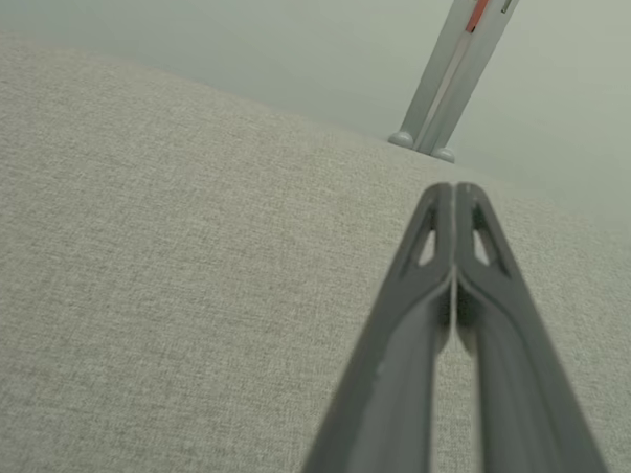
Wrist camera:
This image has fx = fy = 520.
Query: Tell me if the surface at <193, 9> is nearer to the camera than 1m. Answer yes or no.
Result: Yes.
Query: Find how much deeper the surface at <250, 47> is than the surface at <27, 364> in this image.
Result: 0.500m more distance.
Query: Find the distance between the surface at <601, 232> and the camera.
Result: Around 0.437m.
Query: Order the surface at <180, 135> and the surface at <194, 223> by distance to the camera: which is closest?
Result: The surface at <194, 223> is closer to the camera.
Query: How far does the camera sit from the surface at <286, 337>?
Result: 0.256m or so.
